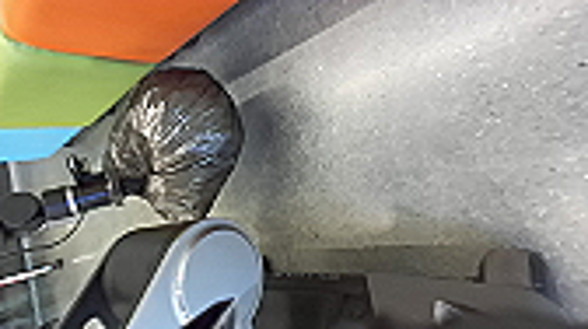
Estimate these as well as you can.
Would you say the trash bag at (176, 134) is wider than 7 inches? Yep
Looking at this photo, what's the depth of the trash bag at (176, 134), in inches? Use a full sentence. The estimated depth of the trash bag at (176, 134) from the camera is 23 inches.
